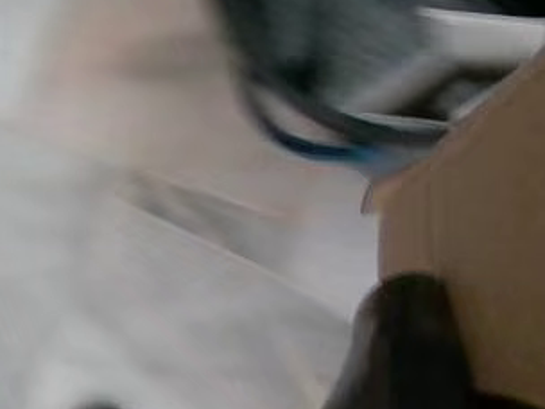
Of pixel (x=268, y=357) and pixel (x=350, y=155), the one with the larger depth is pixel (x=268, y=357).
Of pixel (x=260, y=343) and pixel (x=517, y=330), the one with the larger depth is pixel (x=260, y=343).
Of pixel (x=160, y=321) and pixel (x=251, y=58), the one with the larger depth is pixel (x=160, y=321).
